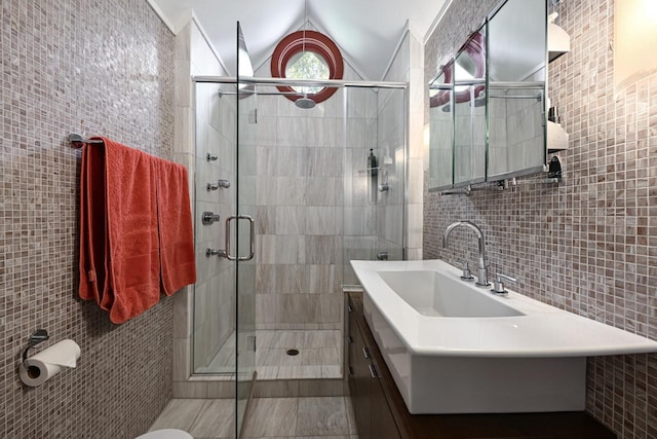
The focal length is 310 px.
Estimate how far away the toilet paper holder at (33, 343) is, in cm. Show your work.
Edge pixels: (21, 357), (48, 332)
Physical size ≈ 12.5 cm
Apparent size = √((48 − 21)² + (357 − 332)²) = 37 px
Distance from the camera = focal length × physical size ÷ apparent size = 310 × 12.5 ÷ 37 = 104.7 cm
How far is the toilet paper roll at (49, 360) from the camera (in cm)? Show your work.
Edge pixels: (19, 379), (80, 347)
Physical size ≈ 22.2 cm
Apparent size = √((80 − 19)² + (379 − 347)²) = 69 px
Distance from the camera = focal length × physical size ÷ apparent size = 310 × 22.2 ÷ 69 = 99.7 cm
